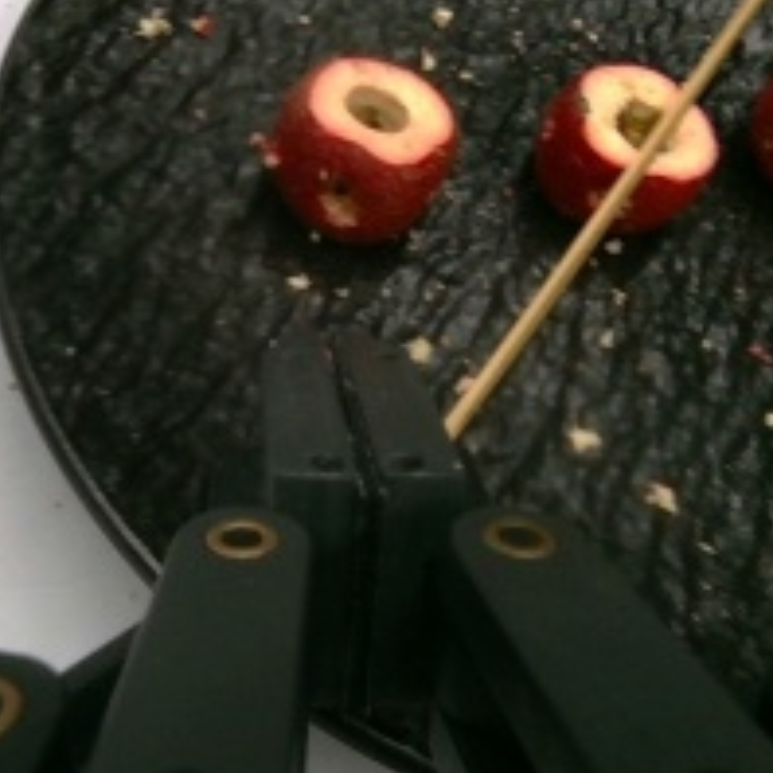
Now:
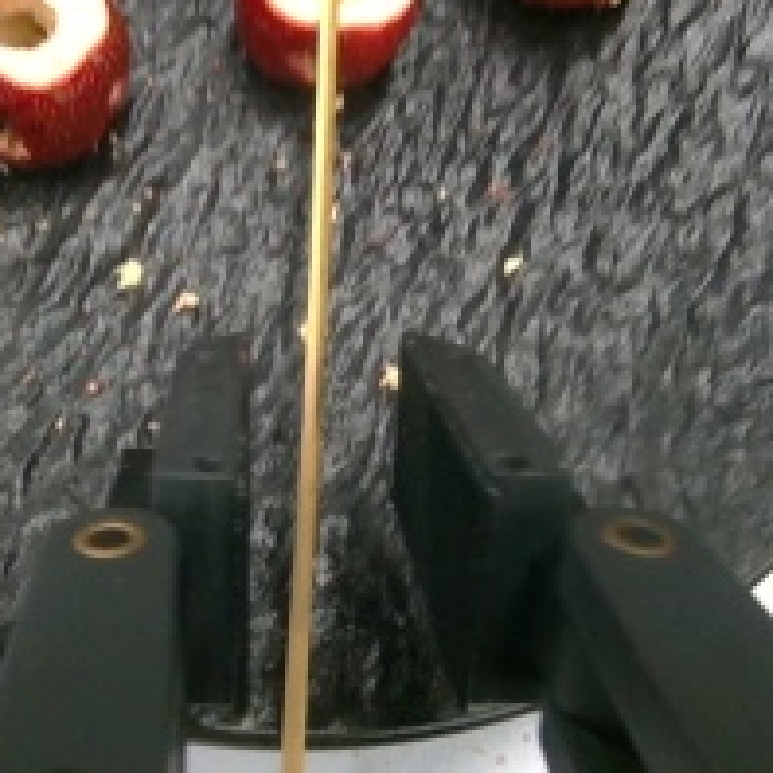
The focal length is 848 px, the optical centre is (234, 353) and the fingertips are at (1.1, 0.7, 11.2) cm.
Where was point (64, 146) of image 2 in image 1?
[385, 224]
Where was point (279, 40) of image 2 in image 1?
[587, 177]
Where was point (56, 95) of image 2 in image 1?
[404, 173]
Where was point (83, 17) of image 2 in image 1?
[431, 119]
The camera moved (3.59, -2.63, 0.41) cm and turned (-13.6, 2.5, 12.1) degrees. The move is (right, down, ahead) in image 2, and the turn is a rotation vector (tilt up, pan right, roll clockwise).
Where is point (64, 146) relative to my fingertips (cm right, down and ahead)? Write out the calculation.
Same point in image 1: (385, 224)
Lens distortion: small
Without the rotation = (385, 224) rotated by (13.6, -2.5, -12.1) degrees = (302, -19)
Parallax in x = 302 − 64 = 238 px
Pixels from centre = 302 − 234 = 68 px
Depth = (focal length × move right − pixels from centre × move ahead) / parallax = (848 × 3.59 − 68 × 0.41) / 238 = (3044.32 − 27.88) / 238 = 3016.44 / 238 = 12.7 cm
Right of the camera = (x − centre x) × depth / focal length = (64 − 234) × 12.7 / 848 = -2.5 cm
Down from the camera = (y − centre y) × depth / focal length = (146 − 353) × 12.7 / 848 = -3.1 cm
Offset = (right, down, depth) − fingertips = (-2.5, -3.1, 12.7) − (1.1, 0.7, 11.2) = (-3.6, -3.8, 1.5) cm
Would closing now pinch that exact spot? no
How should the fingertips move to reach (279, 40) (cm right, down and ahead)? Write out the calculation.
Same point in image 1: (587, 177)
Lens distortion: small
Without the rotation = (587, 177) rotated by (13.6, -2.5, -12.1) degrees = (505, -116)
Parallax in x = 505 − 279 = 226 px
Pixels from centre = 505 − 234 = 271 px
Depth = (focal length × move right − pixels from centre × move ahead) / parallax = (848 × 3.59 − 271 × 0.41) / 226 = (3044.32 − 111.11) / 226 = 2933.21 / 226 = 13.0 cm
Right of the camera = (x − centre x) × depth / focal length = (279 − 234) × 13.0 / 848 = 0.7 cm
Down from the camera = (y − centre y) × depth / focal length = (40 − 353) × 13.0 / 848 = -4.8 cm
Offset = (right, down, depth) − fingertips = (0.7, -4.8, 13.0) − (1.1, 0.7, 11.2) = (-0.4, -5.5, 1.8) cm
Would closing now pinch that exact spot? no
